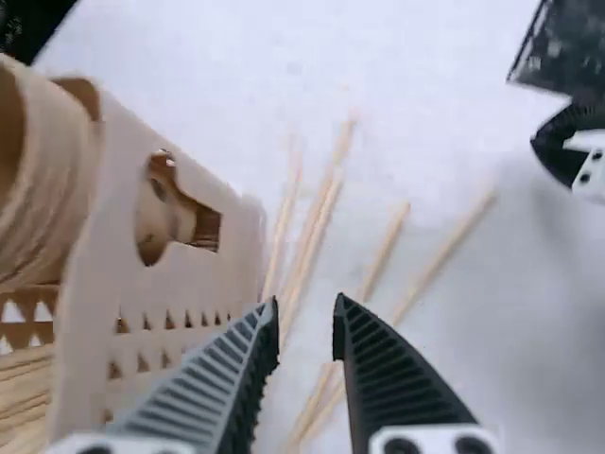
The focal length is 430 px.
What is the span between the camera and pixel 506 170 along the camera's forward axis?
9.96 inches

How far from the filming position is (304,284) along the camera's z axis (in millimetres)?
270

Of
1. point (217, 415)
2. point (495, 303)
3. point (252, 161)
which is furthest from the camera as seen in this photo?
point (252, 161)

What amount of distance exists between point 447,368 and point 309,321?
0.272 ft

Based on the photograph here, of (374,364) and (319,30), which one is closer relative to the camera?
(374,364)

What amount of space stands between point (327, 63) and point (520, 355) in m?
0.220

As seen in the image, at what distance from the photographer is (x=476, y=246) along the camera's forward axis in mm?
247

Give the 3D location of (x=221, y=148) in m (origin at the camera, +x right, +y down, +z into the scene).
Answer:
(-0.058, -0.057, 0.308)

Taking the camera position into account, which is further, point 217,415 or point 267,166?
point 267,166

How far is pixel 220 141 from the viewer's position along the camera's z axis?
12.17 inches

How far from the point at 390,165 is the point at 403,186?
1.6cm

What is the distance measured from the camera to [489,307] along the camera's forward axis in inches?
9.40

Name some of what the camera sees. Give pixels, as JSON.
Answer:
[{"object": "basket wall", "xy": [160, 284]}]

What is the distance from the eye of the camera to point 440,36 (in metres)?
0.284

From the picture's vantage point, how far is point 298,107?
11.75 inches

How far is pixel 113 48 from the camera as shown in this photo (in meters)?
0.353

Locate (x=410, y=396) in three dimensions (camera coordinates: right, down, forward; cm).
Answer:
(2.2, 3.5, 8.9)

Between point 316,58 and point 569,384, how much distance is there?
253 mm
